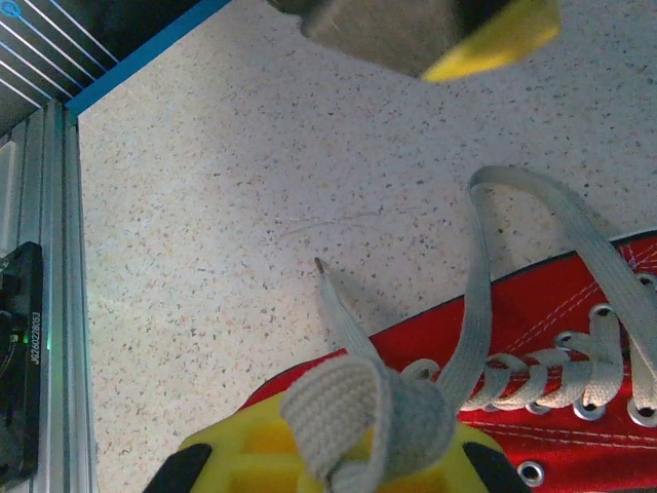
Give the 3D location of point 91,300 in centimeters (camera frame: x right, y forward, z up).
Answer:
(-18.3, 30.7, -3.8)

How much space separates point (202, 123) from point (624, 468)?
0.343 meters

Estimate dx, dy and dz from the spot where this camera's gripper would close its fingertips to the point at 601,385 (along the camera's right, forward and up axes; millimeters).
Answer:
(83, 31, -8)

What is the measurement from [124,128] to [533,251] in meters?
0.374

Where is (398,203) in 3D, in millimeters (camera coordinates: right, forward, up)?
(40, 234, 27)

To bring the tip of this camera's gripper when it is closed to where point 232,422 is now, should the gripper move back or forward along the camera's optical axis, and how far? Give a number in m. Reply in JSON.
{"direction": "back", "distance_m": 0.023}

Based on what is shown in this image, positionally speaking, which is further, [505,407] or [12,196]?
[12,196]

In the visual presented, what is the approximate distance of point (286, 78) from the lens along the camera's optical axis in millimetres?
320

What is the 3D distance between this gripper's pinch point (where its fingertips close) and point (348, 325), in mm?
109

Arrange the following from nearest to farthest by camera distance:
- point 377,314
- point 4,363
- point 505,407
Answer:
1. point 505,407
2. point 377,314
3. point 4,363

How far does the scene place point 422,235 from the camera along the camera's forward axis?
0.723ft

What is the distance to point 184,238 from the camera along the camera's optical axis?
29.3 centimetres

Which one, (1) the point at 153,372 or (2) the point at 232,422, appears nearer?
(2) the point at 232,422

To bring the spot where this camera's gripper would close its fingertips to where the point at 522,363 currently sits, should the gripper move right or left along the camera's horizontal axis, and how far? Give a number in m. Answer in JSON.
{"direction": "right", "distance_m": 0.061}

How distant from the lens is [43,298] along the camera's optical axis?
12.96 inches

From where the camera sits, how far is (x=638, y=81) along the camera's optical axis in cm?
20.6

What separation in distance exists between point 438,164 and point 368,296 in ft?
0.287

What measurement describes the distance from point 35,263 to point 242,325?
0.745 feet

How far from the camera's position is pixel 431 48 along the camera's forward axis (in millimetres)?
100

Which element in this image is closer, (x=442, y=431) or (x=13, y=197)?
(x=442, y=431)

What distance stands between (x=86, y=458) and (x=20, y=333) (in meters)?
0.117

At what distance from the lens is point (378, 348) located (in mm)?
173

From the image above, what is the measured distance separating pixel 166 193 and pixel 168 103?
0.107m

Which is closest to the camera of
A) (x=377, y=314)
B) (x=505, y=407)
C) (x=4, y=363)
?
(x=505, y=407)

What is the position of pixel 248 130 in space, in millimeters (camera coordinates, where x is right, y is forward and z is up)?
(-63, 312, 93)

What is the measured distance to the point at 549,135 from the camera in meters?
0.214

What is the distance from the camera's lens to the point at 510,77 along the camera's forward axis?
0.238 m
